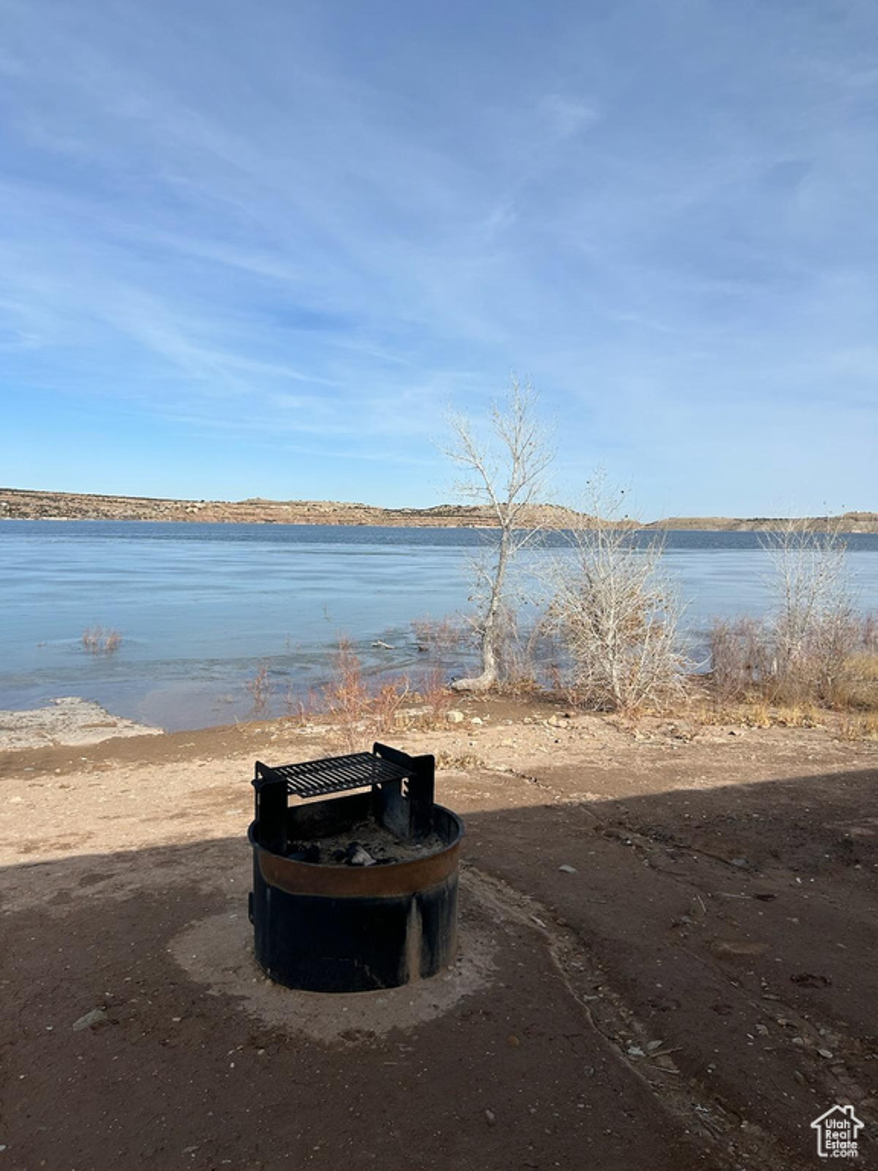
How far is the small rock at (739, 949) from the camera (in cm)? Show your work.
Opposite edges: (710, 948), (767, 950)
Actual size ≈ 31.5 cm
Size in the image = √((767 − 710)² + (950 − 948)²) = 57 px
Focal length ≈ 790 px
Distance = focal length × actual size ÷ size in the image = 790 × 31.5 ÷ 57 = 436.6 cm
